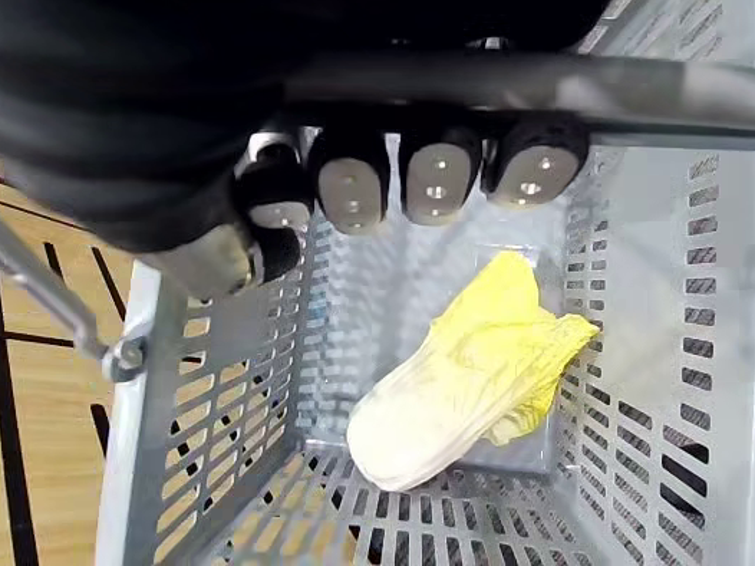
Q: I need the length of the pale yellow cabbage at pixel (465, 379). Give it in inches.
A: 6.5
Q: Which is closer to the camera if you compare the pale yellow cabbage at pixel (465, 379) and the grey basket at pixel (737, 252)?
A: grey basket
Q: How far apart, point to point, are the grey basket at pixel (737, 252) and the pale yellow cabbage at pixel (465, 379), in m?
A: 0.185
